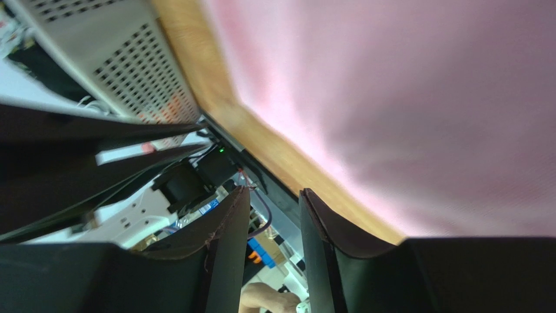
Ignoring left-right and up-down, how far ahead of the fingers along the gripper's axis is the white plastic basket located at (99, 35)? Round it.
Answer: 18 centimeters.
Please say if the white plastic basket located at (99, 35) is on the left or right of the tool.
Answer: Left.
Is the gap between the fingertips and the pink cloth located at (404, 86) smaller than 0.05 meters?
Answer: No.
